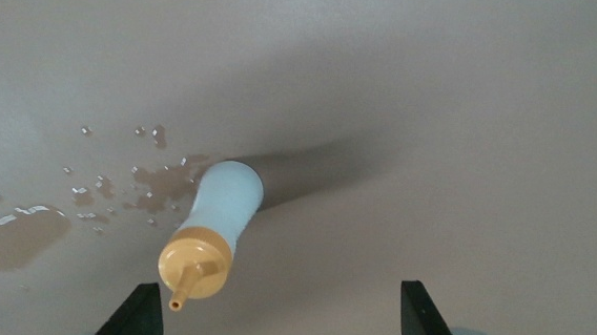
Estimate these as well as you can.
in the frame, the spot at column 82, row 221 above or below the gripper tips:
Above.
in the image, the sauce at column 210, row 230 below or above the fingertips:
Above.
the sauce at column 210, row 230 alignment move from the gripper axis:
6.6 centimeters to the left, 3.1 centimeters down.
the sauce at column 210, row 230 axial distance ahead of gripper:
15.8 centimeters.
